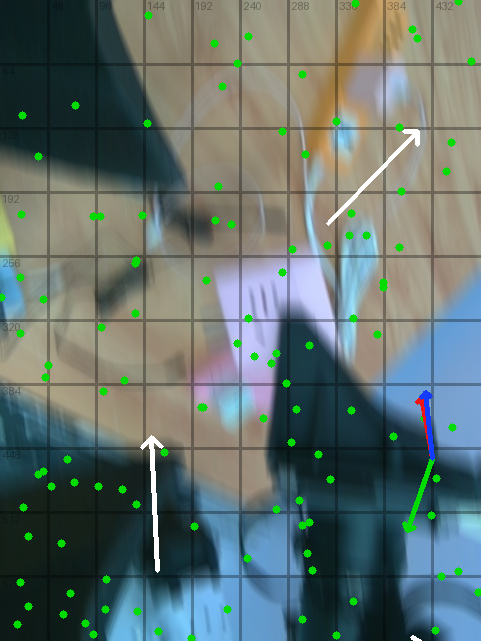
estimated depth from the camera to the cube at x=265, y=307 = 23 centimetres
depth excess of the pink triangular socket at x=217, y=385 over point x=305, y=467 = 30 centimetres
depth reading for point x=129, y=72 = 9 centimetres
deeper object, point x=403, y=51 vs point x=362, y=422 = point x=403, y=51
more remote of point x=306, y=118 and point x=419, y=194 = point x=419, y=194
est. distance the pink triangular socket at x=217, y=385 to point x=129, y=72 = 44 centimetres
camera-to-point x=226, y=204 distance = 45 centimetres
